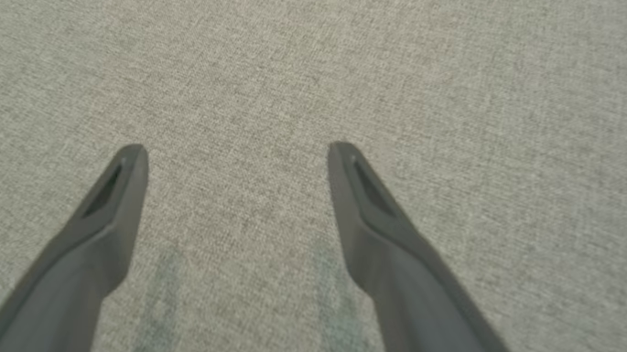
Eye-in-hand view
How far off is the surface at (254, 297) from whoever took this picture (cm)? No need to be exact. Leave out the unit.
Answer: 14
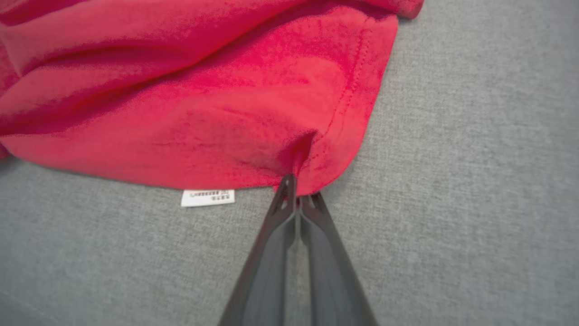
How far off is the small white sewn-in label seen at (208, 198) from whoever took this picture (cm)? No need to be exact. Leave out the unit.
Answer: 11
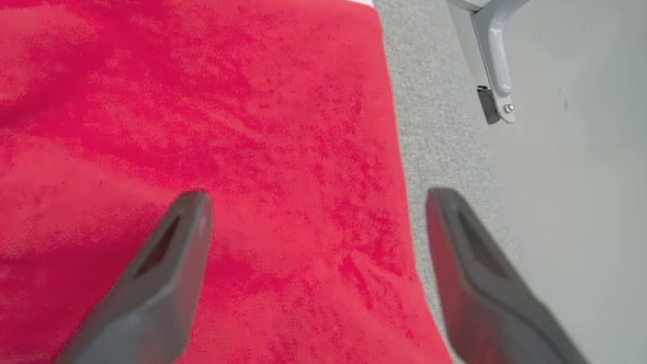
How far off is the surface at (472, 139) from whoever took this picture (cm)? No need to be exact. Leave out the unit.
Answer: 25
